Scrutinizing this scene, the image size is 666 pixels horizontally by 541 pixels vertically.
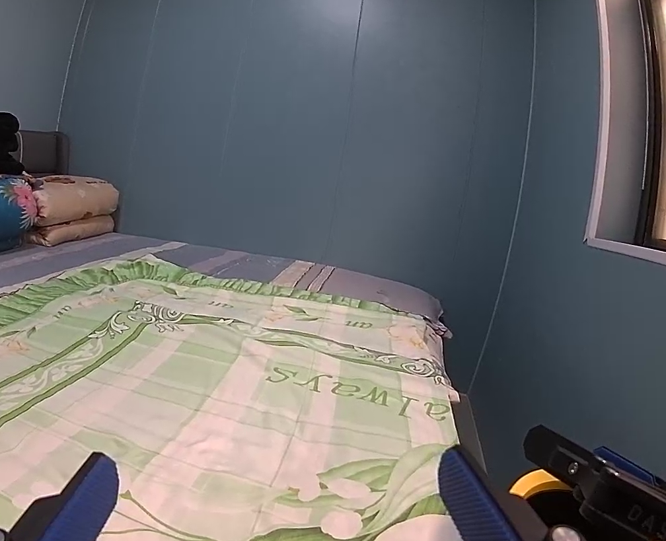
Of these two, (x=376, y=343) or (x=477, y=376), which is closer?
(x=376, y=343)

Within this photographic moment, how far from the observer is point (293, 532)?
34.6cm

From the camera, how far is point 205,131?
1981 millimetres

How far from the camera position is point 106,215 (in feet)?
6.608

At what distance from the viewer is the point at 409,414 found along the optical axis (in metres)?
0.652

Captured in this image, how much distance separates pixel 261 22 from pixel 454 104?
1062mm

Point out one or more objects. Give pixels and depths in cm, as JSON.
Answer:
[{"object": "bed", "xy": [159, 394], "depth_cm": 56.9}]

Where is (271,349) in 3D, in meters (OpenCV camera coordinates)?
(-0.123, 0.158, 0.802)

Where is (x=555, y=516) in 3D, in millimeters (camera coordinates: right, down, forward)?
(306, 297, 399)

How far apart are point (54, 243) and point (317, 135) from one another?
4.399 feet

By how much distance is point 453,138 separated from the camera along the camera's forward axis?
1784mm

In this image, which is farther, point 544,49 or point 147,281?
point 544,49

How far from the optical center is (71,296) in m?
0.910

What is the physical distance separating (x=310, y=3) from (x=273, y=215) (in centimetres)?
117.4

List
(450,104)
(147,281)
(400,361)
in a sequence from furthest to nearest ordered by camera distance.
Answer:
1. (450,104)
2. (147,281)
3. (400,361)

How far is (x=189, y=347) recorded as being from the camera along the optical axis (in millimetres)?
756

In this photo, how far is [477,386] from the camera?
5.905ft

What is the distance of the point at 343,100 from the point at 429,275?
3.021 feet
